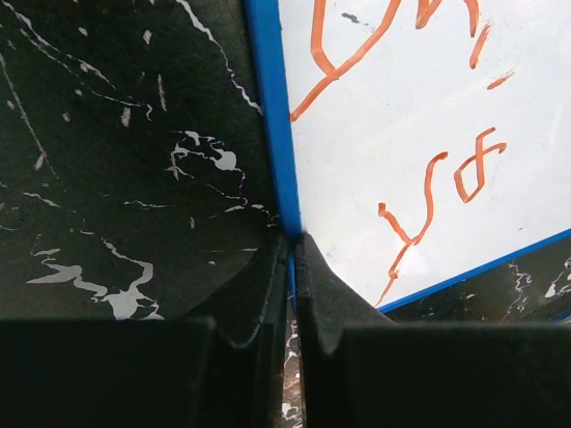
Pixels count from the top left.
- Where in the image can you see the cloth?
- The camera can't see the cloth from here.
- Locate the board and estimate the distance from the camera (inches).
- (540, 86), 5.5 inches
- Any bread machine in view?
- no
